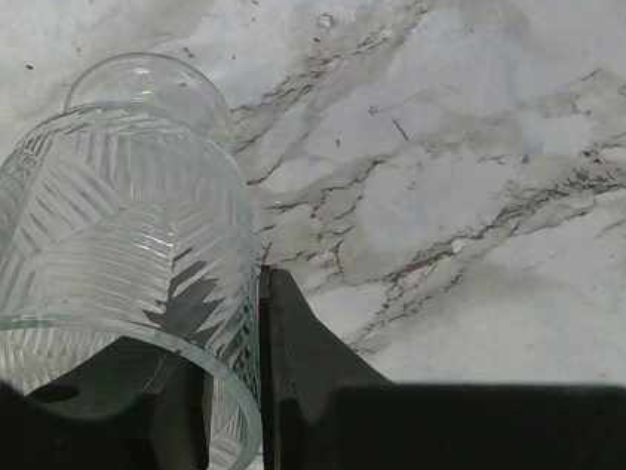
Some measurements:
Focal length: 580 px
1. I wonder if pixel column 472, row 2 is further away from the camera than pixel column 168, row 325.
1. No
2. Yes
2
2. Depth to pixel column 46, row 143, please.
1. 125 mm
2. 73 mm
1
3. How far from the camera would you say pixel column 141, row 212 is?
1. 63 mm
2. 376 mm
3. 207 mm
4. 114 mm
4
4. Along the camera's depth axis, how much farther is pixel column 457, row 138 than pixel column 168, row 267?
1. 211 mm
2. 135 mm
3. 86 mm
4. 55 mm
2
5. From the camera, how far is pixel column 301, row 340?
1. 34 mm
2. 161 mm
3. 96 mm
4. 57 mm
3
